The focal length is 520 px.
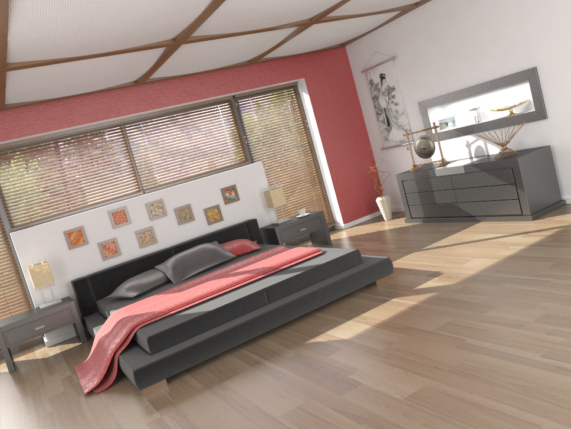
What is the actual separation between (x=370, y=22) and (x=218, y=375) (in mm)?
4225

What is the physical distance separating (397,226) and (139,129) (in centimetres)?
329

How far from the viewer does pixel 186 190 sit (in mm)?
6020

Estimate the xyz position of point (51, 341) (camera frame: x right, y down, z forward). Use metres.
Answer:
(-2.36, 1.29, 5.28)

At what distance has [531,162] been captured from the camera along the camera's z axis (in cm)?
495

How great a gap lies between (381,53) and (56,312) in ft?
16.0

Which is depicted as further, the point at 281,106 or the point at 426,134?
the point at 281,106

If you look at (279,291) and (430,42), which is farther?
(430,42)

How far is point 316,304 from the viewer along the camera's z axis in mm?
3944

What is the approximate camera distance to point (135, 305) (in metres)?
4.41

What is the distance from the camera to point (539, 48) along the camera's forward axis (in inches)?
195

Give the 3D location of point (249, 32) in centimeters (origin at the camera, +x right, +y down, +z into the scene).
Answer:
(-32, -165, 474)

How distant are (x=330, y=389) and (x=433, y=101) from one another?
4.41m

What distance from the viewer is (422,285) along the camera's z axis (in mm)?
3974

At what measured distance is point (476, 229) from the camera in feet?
16.9

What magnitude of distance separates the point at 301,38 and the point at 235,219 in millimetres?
2211

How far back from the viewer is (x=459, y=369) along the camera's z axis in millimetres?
2575

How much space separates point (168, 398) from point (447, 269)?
7.67 ft

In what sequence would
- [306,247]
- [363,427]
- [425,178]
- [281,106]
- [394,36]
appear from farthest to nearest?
[281,106] > [394,36] > [425,178] > [306,247] > [363,427]

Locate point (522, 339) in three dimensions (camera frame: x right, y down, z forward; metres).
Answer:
(1.21, 0.64, 2.70)

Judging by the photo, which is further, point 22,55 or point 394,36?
point 394,36

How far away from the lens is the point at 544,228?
4.56m

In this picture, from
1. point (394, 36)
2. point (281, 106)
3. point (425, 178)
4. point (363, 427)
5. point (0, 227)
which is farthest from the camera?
point (281, 106)
